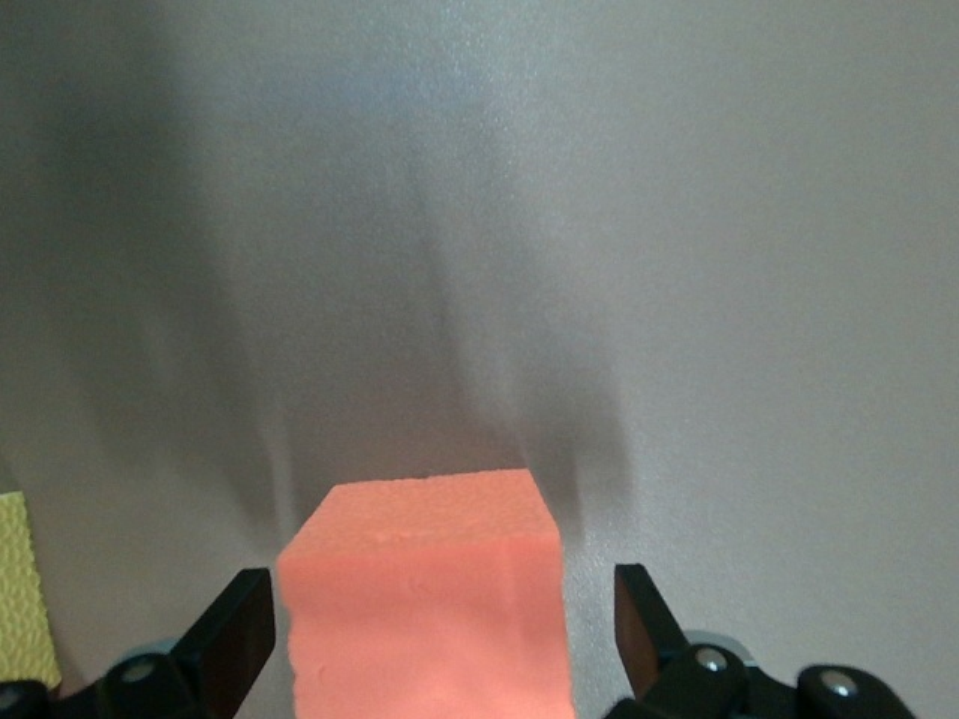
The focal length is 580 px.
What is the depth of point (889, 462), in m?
0.180
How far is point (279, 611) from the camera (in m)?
0.176
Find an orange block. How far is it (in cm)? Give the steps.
Location: (421, 584)
Edge pixels: (291, 612), (561, 592)
Apparent size = sqrt((561 - 291)^2 + (612 - 592)^2) = 271 px
Physical size: about 5.8 cm
Distance = focal length * physical size / apparent size = 580 * 5.8 / 271 = 12.4 cm
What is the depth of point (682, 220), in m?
0.176
